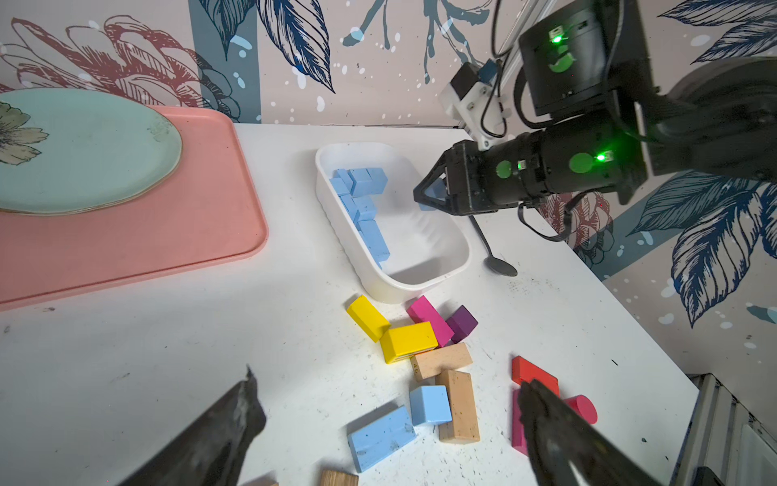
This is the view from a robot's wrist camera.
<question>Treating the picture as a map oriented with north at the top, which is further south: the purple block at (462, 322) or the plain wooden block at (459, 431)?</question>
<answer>The plain wooden block</answer>
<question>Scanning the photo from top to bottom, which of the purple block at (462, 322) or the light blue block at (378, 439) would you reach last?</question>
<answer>The light blue block</answer>
